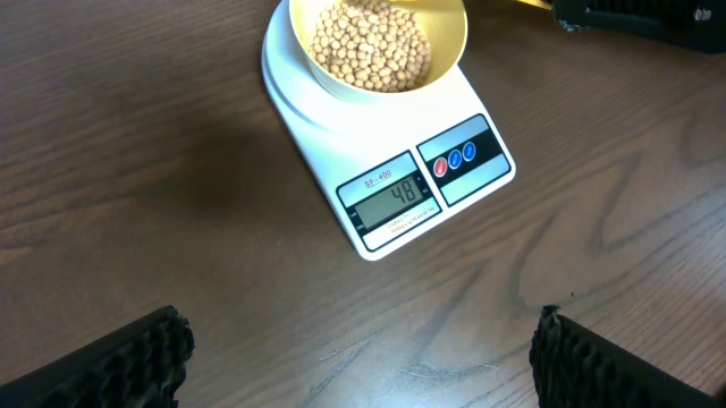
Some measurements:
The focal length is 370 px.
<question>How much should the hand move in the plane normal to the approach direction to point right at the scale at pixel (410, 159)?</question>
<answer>Right: 34 millimetres, down: 23 millimetres</answer>
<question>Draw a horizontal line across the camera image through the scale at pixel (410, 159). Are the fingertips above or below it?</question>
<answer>Below</answer>
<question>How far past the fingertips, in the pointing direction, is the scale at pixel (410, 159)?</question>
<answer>203 millimetres</answer>
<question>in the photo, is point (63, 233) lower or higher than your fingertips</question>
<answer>Higher</answer>
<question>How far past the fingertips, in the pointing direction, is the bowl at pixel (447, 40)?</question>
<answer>220 millimetres</answer>
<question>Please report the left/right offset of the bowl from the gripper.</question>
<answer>Right: 59 millimetres</answer>
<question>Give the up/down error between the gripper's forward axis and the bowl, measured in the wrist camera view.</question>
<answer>Up: 62 millimetres</answer>
